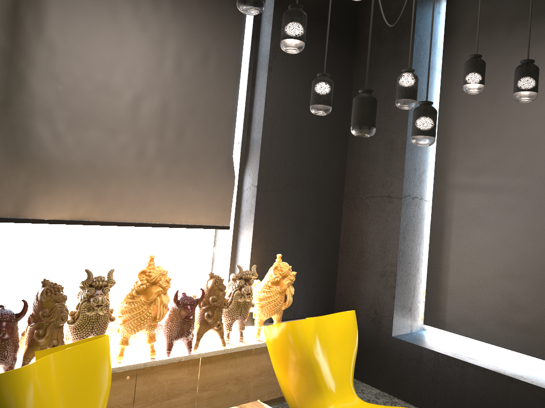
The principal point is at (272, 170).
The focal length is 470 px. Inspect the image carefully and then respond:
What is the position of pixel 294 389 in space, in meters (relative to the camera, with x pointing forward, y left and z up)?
(2.89, -0.13, -1.35)

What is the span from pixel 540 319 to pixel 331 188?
79.4 inches

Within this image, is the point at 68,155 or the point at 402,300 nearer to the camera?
the point at 68,155

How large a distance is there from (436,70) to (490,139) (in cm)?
88

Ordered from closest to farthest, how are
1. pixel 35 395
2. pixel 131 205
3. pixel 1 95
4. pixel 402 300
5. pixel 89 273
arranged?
pixel 35 395
pixel 89 273
pixel 1 95
pixel 131 205
pixel 402 300

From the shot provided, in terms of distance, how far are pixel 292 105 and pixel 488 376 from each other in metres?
2.65

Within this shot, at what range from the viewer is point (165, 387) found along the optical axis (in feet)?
9.93

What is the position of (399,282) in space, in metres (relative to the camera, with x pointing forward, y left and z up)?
(4.17, -1.13, -1.00)

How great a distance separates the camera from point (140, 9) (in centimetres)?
353

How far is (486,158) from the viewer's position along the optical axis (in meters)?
4.07

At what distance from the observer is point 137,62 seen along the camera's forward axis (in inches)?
139

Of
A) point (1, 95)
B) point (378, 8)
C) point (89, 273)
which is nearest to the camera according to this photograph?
point (89, 273)

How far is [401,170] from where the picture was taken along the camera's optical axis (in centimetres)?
422

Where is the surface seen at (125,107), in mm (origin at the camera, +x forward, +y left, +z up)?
(3466, 1083, 460)

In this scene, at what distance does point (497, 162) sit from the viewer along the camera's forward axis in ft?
13.1

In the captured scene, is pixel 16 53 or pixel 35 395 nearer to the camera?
pixel 35 395

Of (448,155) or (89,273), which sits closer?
(89,273)

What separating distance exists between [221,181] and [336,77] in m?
1.58

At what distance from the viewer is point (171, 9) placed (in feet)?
12.1

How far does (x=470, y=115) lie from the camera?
4.22 meters

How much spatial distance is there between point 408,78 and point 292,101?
63.7 inches

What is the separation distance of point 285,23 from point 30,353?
2.18 meters

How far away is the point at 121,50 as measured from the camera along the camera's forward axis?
135 inches
